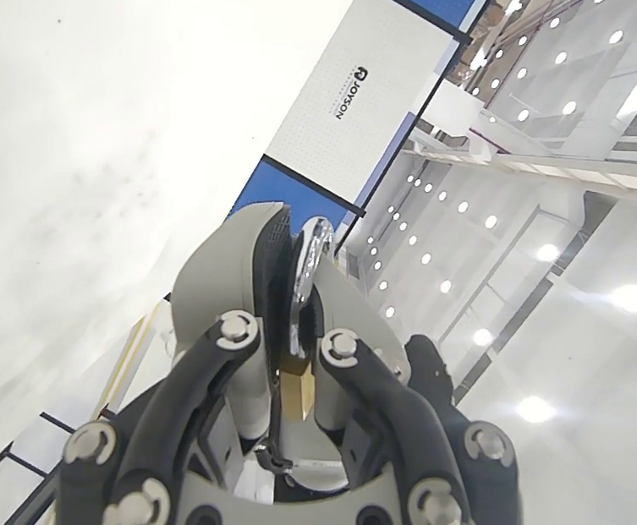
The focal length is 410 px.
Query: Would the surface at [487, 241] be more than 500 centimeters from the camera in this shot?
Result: Yes.
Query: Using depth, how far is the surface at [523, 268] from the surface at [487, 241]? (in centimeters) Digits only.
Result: 121.2
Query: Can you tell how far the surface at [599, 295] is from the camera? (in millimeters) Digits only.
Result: 8319
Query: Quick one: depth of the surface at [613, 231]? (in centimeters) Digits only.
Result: 853.7
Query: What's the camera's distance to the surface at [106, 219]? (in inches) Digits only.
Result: 9.0
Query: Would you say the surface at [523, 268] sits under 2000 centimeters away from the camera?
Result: Yes.
